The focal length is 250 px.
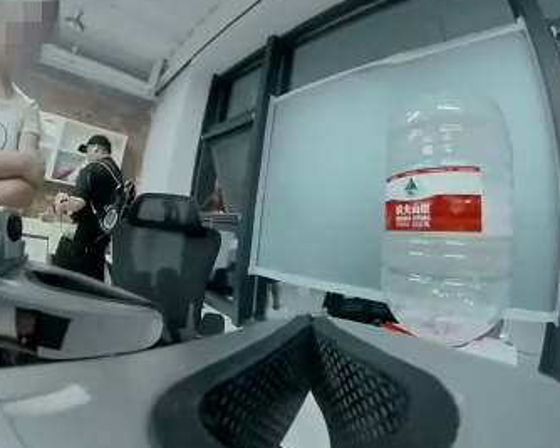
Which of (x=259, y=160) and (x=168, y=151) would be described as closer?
(x=259, y=160)

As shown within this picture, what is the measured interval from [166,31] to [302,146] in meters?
1.98

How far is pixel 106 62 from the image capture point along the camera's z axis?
2458 mm

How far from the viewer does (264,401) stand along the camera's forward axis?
0.08 meters

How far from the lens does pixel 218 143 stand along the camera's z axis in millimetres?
2208

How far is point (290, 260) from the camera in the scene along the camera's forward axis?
57.68 inches

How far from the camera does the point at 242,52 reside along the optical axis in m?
1.96

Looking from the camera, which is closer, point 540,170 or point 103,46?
point 540,170

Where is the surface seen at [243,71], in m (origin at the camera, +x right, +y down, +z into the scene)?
(-0.367, -1.415, 2.134)

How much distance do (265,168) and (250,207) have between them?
27.9 centimetres

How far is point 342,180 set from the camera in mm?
1241

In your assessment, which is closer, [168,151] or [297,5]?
[297,5]

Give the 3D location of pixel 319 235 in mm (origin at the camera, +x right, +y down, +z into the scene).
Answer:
(207, 64, 1330)

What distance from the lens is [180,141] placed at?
7.261ft

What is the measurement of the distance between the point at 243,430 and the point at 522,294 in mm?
1046

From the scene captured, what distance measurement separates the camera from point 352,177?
1197mm

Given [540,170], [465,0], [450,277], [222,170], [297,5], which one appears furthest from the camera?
[222,170]

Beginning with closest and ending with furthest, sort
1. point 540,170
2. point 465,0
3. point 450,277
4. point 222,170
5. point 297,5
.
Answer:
point 450,277, point 540,170, point 465,0, point 297,5, point 222,170

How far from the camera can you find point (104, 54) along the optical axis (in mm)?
2302

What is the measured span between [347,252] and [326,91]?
94.4cm

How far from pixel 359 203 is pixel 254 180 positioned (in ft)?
2.56

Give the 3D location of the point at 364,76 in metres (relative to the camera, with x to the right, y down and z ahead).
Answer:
(0.443, -0.790, 1.173)

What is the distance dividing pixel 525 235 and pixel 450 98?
717 mm
